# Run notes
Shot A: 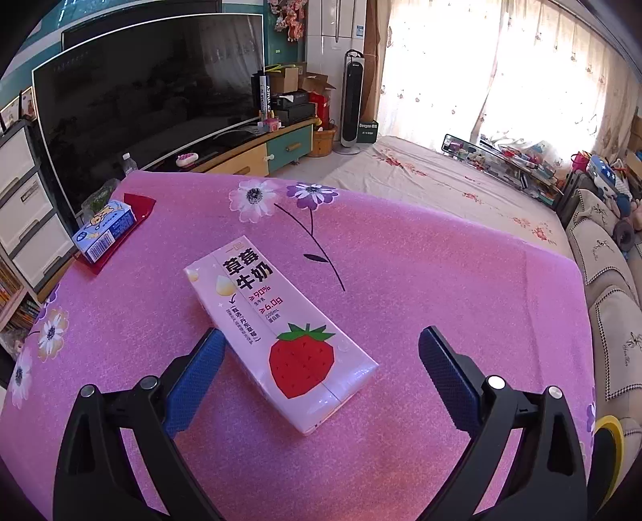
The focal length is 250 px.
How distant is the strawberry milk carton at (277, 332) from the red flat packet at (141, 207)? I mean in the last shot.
The straight-line distance between the red flat packet at (141, 207) and the strawberry milk carton at (277, 332) is 24.3 centimetres.
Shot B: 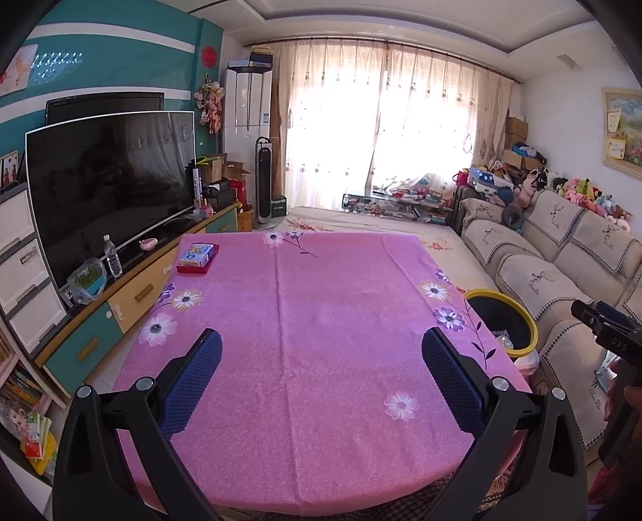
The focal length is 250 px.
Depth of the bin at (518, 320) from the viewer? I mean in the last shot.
The distance between the camera and the bin at (518, 320) comes out to 47.9 centimetres.
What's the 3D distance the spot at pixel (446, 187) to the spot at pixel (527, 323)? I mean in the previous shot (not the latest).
Measured in 3D, the distance from the spot at pixel (446, 187) to the spot at pixel (527, 323) is 148.7 centimetres.
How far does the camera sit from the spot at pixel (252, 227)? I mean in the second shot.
The camera is separated from the spot at pixel (252, 227) by 250.7 centimetres.
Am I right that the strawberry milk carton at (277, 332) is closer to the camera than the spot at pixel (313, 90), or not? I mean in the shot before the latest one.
yes
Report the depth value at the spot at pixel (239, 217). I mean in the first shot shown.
The depth of the spot at pixel (239, 217) is 21.7 centimetres.
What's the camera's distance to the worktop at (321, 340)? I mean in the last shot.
The worktop at (321, 340) has a depth from the camera of 34.4 centimetres.
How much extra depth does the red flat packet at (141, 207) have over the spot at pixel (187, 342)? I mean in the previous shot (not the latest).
The range offset of the red flat packet at (141, 207) beyond the spot at pixel (187, 342) is 8.6 centimetres.
